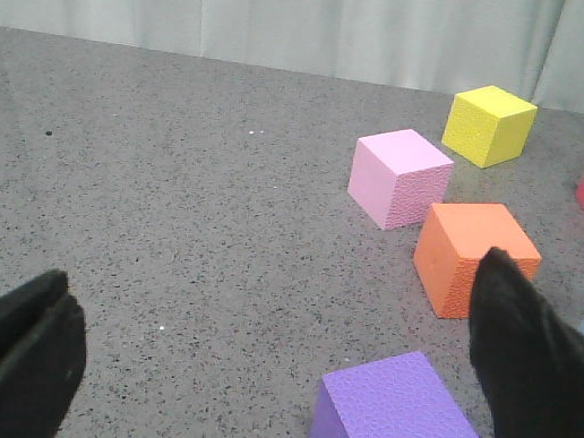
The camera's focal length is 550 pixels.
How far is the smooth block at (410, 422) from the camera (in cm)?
28.4
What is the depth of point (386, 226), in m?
0.481
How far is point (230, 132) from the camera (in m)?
0.596
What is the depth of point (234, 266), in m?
0.428
